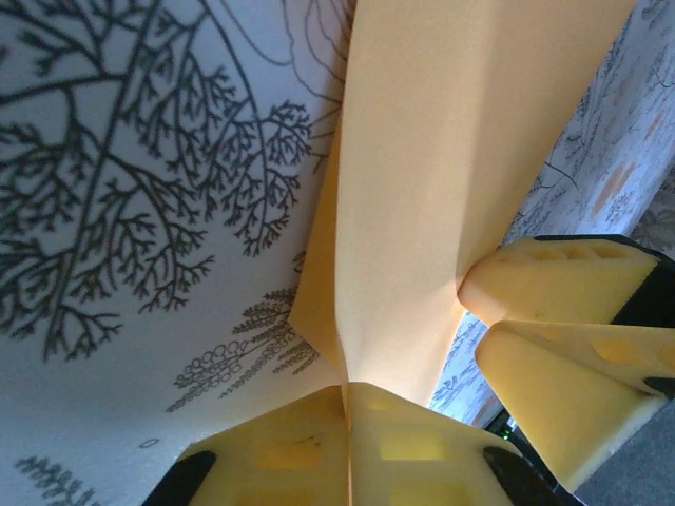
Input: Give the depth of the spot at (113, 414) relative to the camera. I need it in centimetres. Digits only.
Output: 5.9
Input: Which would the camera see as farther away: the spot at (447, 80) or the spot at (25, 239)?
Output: spot at (447, 80)
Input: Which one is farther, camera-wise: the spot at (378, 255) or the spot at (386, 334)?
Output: spot at (386, 334)
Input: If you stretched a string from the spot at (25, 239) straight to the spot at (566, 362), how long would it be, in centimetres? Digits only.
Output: 10.5
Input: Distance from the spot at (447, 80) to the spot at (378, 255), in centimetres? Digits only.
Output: 3.7
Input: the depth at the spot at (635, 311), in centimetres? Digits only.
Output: 14.1
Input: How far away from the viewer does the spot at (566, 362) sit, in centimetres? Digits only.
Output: 9.6
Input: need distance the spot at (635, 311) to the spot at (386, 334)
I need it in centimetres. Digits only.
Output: 9.4
